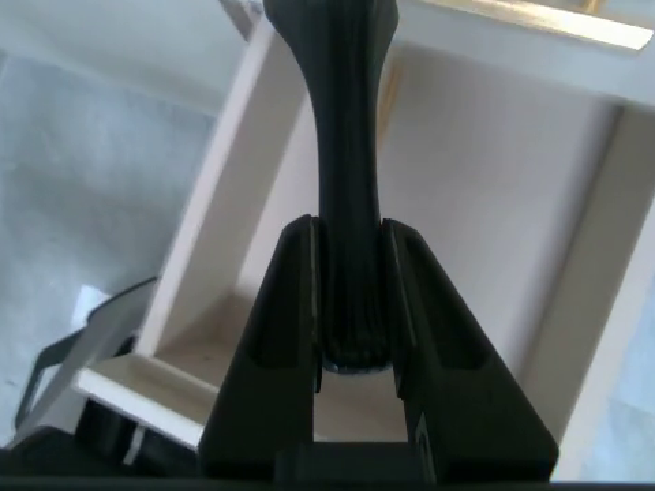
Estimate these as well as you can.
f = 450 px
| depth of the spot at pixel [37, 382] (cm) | 75.0 |
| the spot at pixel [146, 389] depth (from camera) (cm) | 35.1 |
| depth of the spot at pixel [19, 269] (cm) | 99.3 |
